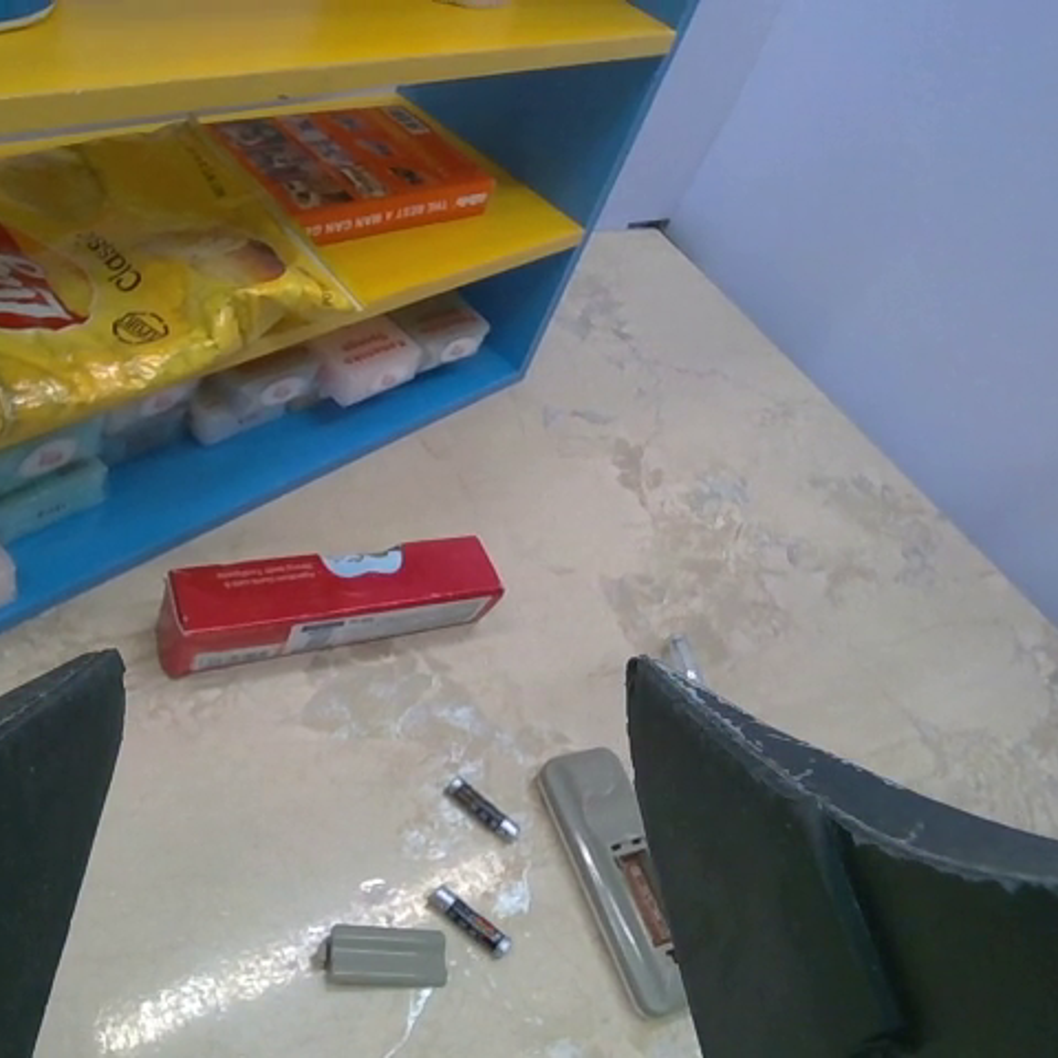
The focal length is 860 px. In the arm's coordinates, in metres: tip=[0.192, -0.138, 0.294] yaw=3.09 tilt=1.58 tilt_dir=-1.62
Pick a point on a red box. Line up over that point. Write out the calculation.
Red box: pixel (265, 607)
Spot straight below the gripper: (226, 1044)
Gap right in the image ~ -0.012 m (as if seen from straight overhead; perspective puts the point's pixel right of the landing spot)
Gap up in the image ~ 0.187 m
Image right, in the arm's axes = (cos(yaw), sin(yaw)) = (cos(3.09), sin(3.09)) = (-0.999, 0.052)
Image up, in the arm's axes = (-sin(yaw), cos(yaw)) = (-0.052, -0.999)
Move = gap right * image right + gap up * image up = -0.012 * (-0.999, 0.052) + 0.187 * (-0.052, -0.999) = (0.002, -0.187) m
New position = tip + move = (0.192, -0.138) + (0.002, -0.187) = (0.194, -0.325) m
Length of the move = sqrt(0.002**2 + (-0.187)**2) = 0.187 m
Already lined up (within 0.02 m)? 0.187 >= 0.02, so no
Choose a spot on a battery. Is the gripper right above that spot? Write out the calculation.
Battery: pixel (441, 898)
Spot straight below the gripper: (226, 1044)
Gap right in the image ~ 0.093 m
Gap up in the image ~ 0.067 m
Image right, in the arm's axes = (cos(yaw), sin(yaw)) = (cos(3.09), sin(3.09)) = (-0.999, 0.052)
Image up, in the arm's axes = (-sin(yaw), cos(yaw)) = (-0.052, -0.999)
Move = gap right * image right + gap up * image up = 0.093 * (-0.999, 0.052) + 0.067 * (-0.052, -0.999) = (-0.096, -0.062) m
New position = tip + move = (0.192, -0.138) + (-0.096, -0.062) = (0.096, -0.200) m
Length of the move = sqrt((-0.096)**2 + (-0.062)**2) = 0.114 m
Lined up (within 0.02 m)? 0.114 >= 0.02, so no
